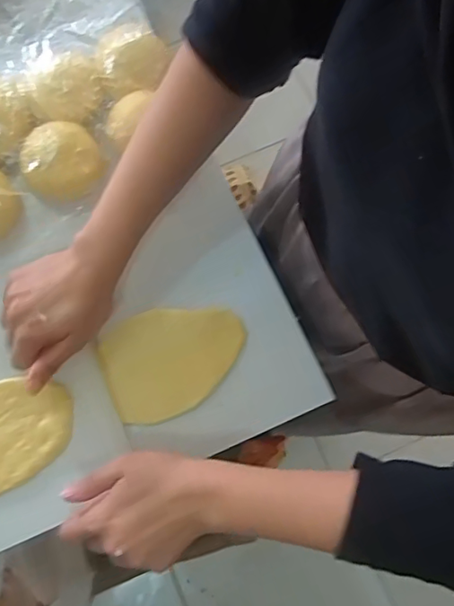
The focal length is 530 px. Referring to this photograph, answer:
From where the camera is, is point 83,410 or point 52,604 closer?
point 83,410

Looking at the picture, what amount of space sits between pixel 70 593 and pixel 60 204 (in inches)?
41.43

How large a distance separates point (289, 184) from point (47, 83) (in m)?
0.244

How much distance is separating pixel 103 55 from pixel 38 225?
164mm

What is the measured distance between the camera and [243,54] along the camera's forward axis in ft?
1.191

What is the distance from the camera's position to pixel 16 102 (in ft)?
1.440

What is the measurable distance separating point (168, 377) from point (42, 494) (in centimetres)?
13.7

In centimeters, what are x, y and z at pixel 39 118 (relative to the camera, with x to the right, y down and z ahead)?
(-16.4, -16.1, 44.2)

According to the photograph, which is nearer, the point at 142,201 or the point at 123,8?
the point at 142,201

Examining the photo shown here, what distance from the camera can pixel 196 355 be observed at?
0.456m

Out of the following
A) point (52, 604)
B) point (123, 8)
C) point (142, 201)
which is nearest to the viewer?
point (142, 201)

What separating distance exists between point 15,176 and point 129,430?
233 millimetres

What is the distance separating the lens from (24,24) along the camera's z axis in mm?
468

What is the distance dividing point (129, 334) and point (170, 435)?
3.54 inches

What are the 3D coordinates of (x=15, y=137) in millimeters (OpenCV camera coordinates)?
(-182, -143, 437)

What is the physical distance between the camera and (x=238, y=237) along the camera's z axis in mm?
487

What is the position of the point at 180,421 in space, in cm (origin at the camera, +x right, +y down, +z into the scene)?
(-3.9, 9.7, 44.6)

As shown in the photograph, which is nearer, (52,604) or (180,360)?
(180,360)

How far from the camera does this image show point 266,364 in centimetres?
45.7

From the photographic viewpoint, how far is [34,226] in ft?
1.456

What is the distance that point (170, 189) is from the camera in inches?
16.81

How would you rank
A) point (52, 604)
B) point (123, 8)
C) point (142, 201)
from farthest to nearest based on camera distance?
point (52, 604) → point (123, 8) → point (142, 201)

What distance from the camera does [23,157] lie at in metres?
0.435
